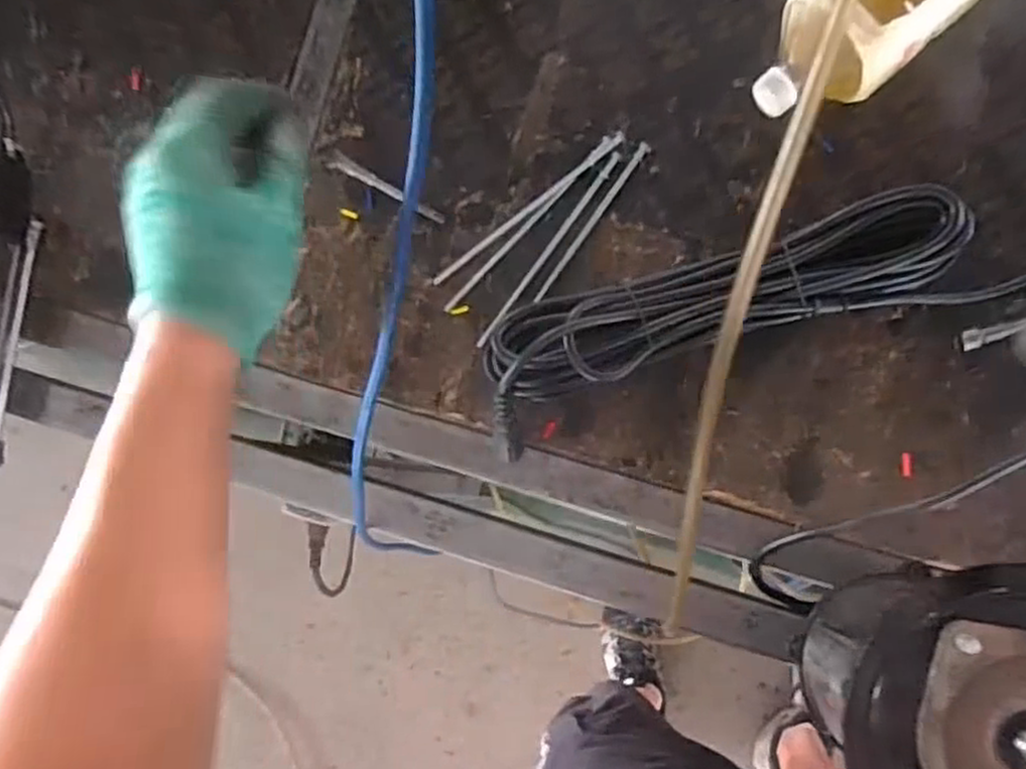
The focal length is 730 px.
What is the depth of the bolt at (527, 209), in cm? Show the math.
Opposite edges: (435, 287), (622, 134)
Actual size ≈ 19.4 cm
Apparent size = √((622 - 435)² + (287 - 134)²) = 242 px
Depth = focal length × actual size / apparent size = 730 × 19.4 / 242 = 58.5 cm
